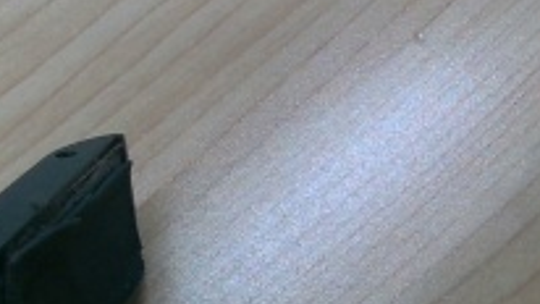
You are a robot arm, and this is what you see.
Prompt: How far is the spot at x=360, y=43 from where the picture was taken? I need it in millimetres.
Response: 121 mm

Prompt: How far is the spot at x=108, y=289 from me, looking through this camera? I need it in millimetres.
Response: 83 mm

Prompt: Could you check which is nearer to the camera, the spot at x=132, y=281 or the spot at x=347, y=77?
Response: The spot at x=132, y=281

Prompt: Find the distance between the spot at x=415, y=171 and the camera. I need it in millimetres.
Response: 107 mm

Prompt: Quick one: depth of the spot at x=82, y=302? I need it in millimetres.
Response: 77 mm

Prompt: Let me know the depth of the spot at x=318, y=169. I need it in millimetres.
Response: 109 mm

